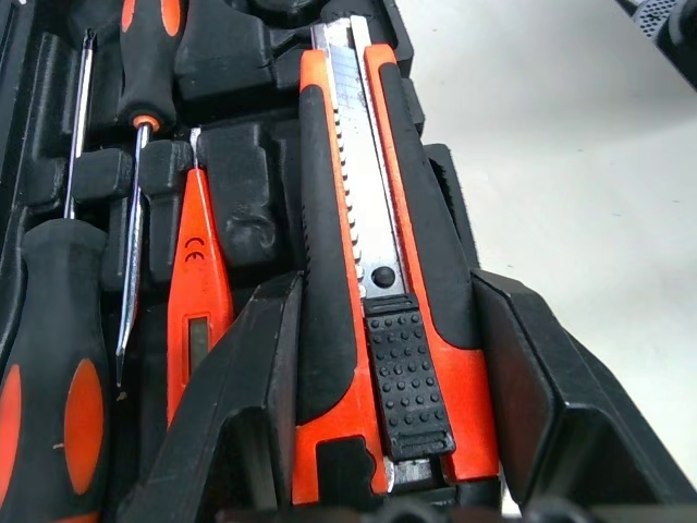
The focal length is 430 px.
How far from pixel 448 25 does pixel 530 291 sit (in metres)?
0.155

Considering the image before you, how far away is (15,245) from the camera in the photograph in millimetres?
131

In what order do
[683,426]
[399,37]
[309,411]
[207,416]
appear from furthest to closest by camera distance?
[399,37] → [683,426] → [309,411] → [207,416]

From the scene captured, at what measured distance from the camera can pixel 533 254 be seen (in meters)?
0.143

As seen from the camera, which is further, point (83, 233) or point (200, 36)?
point (200, 36)

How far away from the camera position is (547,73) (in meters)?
0.174

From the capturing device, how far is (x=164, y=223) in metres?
0.133

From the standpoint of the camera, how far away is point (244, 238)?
0.416 ft

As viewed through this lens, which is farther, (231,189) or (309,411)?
(231,189)

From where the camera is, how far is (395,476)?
0.273ft

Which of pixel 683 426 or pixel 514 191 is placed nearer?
pixel 683 426

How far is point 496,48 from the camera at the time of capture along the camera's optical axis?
18.2 cm

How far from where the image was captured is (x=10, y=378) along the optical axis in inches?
4.28

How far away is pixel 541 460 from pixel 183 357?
0.085m

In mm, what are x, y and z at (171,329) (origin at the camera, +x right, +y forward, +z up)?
(-47, 114, -18)

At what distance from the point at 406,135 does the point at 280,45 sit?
0.078 m

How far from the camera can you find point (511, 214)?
0.492ft

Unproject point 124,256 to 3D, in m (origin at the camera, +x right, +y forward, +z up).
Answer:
(-0.068, 0.130, 0.002)

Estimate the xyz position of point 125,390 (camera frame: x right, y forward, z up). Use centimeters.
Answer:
(-6.2, 11.9, -3.6)

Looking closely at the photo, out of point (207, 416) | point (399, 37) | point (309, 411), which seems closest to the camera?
point (207, 416)

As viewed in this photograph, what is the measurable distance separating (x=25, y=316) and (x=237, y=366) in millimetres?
87

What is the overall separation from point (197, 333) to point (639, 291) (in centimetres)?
13.6

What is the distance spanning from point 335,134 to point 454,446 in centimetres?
8.8
